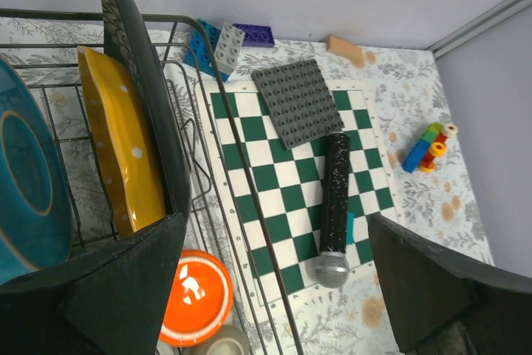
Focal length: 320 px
The dark plate at x=148, y=111 is the destination. Which way should the blue dotted plate at x=8, y=185 be pushed: left or right?
Right.
The gripper won't move. Which way, right or left in this image, does the orange dotted plate at x=123, y=148 have to travel to get in line with it?
Right.
is the blue dotted plate at x=8, y=185 down or up from the dark plate at x=148, y=111 in the frame
Down.
